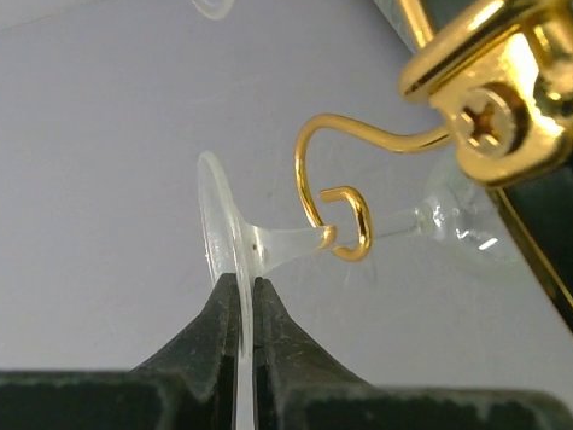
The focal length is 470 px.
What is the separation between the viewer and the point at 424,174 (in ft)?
1.549

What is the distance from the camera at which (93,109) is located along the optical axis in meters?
0.439

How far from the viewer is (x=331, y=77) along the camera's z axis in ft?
1.627

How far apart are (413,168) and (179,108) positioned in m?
0.236

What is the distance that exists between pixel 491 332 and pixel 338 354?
142mm

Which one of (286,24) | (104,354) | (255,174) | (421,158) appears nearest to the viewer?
(104,354)

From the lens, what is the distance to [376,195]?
0.456 m

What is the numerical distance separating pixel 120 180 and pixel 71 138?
0.063m

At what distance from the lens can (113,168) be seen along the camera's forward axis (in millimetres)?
422

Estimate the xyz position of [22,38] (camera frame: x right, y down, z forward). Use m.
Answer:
(-0.264, -0.177, 0.453)

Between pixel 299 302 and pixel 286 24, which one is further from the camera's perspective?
pixel 286 24

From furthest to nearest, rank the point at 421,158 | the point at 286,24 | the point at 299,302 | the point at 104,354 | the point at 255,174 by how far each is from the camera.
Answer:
the point at 286,24 → the point at 421,158 → the point at 255,174 → the point at 299,302 → the point at 104,354

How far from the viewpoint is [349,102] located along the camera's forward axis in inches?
19.23

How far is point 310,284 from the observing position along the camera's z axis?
1.363 feet

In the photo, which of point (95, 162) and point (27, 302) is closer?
point (27, 302)

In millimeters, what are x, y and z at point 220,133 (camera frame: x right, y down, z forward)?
(-64, -78, 452)

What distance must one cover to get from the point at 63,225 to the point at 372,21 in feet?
1.276

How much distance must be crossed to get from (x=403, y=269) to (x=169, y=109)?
0.876 ft

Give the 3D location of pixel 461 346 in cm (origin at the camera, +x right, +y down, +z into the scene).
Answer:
(15.2, 11.4, 42.0)

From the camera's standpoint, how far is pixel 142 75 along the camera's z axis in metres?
0.460

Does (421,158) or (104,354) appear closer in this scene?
(104,354)

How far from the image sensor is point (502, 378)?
0.417m

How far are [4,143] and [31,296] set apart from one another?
14.7cm
